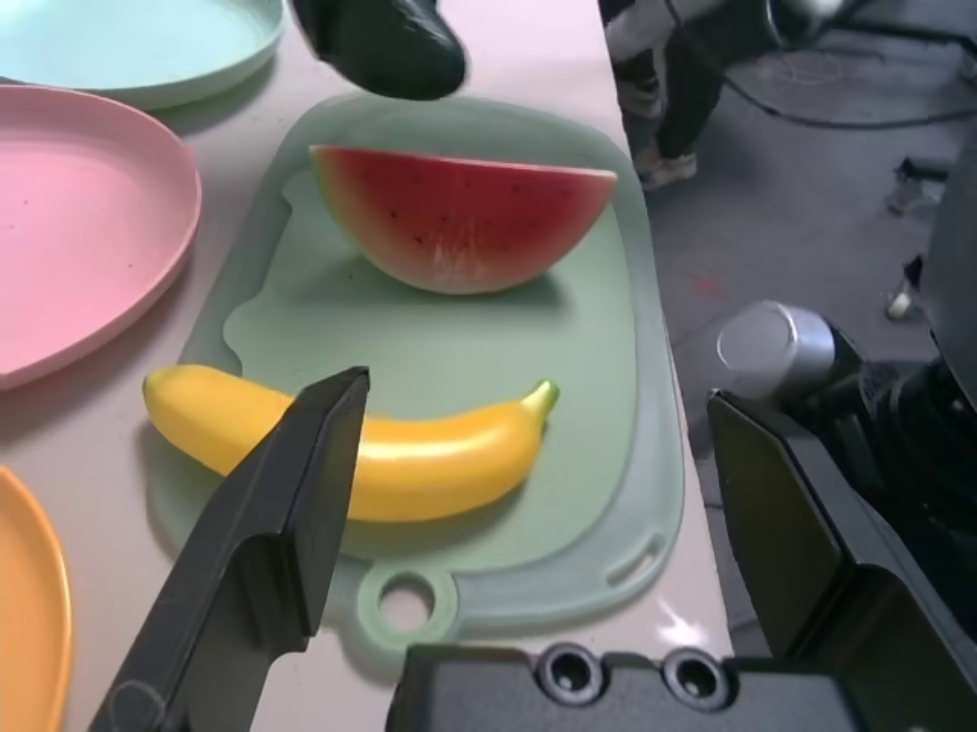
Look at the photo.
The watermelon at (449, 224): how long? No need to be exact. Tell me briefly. At its longest, the watermelon at (449, 224) measures roughly 11 centimetres.
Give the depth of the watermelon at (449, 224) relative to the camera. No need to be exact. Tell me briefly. In camera coordinates, the watermelon at (449, 224) has a depth of 26 centimetres.
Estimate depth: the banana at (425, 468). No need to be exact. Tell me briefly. Measured from the camera, the banana at (425, 468) is 20 centimetres away.
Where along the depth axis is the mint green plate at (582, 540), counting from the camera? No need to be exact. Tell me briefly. The z-distance from the camera to the mint green plate at (582, 540) is 23 centimetres.
